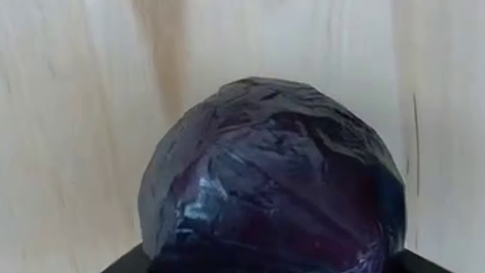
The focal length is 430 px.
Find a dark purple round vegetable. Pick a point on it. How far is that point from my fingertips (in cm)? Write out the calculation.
Where the fingertips would meet: at (278, 259), depth ≈ 11.0 cm
Dark purple round vegetable: at (272, 193), depth ≈ 7.5 cm
Forward = object depth - fingertip depth = 7.5 - 11.0 = -3.5 cm
Right of the fingertips ≈ -0.4 cm
Down from the fingertips ≈ -1.7 cm
Distance = sqrt(forward^2 + right^2 + down^2) = sqrt((-3.5)^2 + (-0.4)^2 + (-1.7)^2) = 3.9 cm
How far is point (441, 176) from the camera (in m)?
0.145
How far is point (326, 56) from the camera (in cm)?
12.6
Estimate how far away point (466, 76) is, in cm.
13.8
